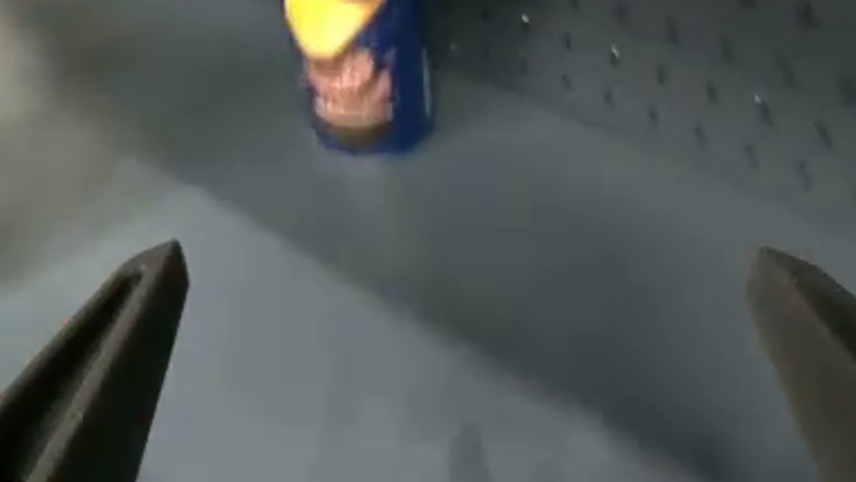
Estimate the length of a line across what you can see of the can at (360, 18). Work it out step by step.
Actual size: about 6.1 cm
Edges: (287, 24), (423, 13)
Size in the image = sqrt((423 - 287)^2 + (24 - 13)^2) = 136 px
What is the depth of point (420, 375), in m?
0.312
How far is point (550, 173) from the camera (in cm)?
37.0
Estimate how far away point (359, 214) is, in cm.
36.9
